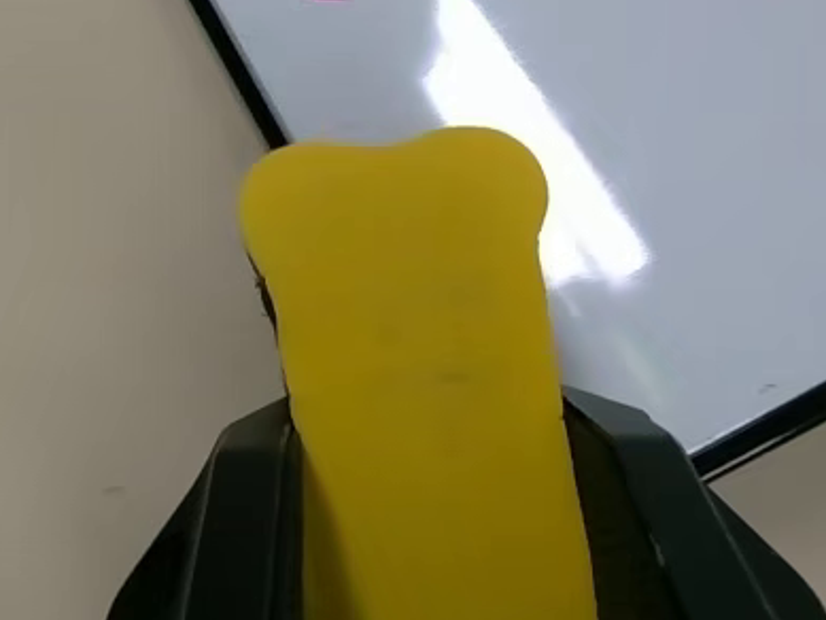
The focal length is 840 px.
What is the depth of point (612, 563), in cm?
7.6
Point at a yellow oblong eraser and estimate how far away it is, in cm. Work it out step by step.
Position in the image: (393, 253)
Endpoints: (300, 438), (562, 408)
Apparent size = sqrt((562 - 300)^2 + (438 - 408)^2) = 264 px
Real size: about 2.7 cm
Distance from the camera = focal length * real size / apparent size = 840 * 2.7 / 264 = 8.6 cm
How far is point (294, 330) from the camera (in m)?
0.089
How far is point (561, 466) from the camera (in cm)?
8.4
